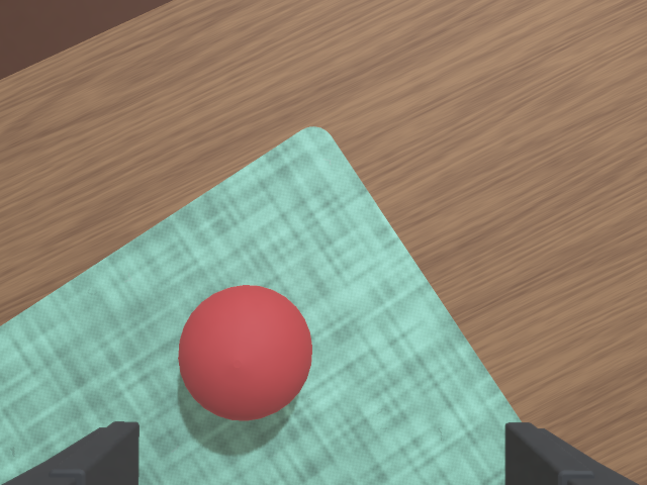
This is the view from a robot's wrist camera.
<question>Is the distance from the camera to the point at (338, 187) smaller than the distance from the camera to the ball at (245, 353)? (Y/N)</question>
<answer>N</answer>
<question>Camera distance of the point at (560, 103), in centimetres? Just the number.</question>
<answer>31.3</answer>
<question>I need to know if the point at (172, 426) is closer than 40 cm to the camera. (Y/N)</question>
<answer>Y</answer>
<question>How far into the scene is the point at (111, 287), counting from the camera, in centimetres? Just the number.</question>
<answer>30.5</answer>
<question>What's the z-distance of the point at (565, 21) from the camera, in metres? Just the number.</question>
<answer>0.315</answer>
